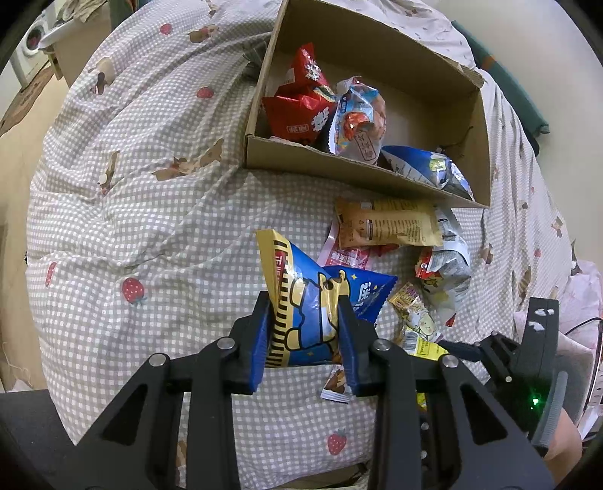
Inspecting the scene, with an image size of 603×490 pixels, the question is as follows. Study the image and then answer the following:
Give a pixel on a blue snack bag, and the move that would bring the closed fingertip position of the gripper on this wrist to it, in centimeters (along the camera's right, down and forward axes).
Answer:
(361, 292), offset (3.5, -0.4, 0.4)

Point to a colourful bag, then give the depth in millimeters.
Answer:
[357, 121], 188 millimeters

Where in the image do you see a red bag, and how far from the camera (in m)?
[301,109], 0.158 m

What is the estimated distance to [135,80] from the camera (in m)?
0.19

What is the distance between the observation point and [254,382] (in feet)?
0.21

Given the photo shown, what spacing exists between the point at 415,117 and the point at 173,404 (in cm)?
39.7

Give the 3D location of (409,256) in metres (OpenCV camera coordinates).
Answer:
(0.121, 0.016, 0.246)

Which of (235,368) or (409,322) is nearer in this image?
(235,368)

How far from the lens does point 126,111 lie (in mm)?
187

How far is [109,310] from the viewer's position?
0.425 feet

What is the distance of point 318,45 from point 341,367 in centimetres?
36.1

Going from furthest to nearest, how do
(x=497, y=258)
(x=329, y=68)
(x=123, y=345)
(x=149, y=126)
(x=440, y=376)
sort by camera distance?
1. (x=497, y=258)
2. (x=329, y=68)
3. (x=149, y=126)
4. (x=123, y=345)
5. (x=440, y=376)

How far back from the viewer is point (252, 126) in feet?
0.46

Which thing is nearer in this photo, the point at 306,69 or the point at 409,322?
the point at 306,69

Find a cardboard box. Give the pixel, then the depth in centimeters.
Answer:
[338,168], 18.6 centimeters

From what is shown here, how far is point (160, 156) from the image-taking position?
0.638 ft

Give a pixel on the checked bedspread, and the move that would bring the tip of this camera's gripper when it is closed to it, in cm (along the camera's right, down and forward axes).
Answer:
(150, 226), offset (-12.9, -4.8, 3.6)

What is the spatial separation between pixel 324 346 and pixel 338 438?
0.464ft

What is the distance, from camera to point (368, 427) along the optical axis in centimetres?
16.4

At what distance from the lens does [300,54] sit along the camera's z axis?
0.15 metres

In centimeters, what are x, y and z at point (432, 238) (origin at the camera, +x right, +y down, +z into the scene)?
(13.1, -0.4, 20.8)

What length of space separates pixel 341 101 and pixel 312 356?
21.5cm
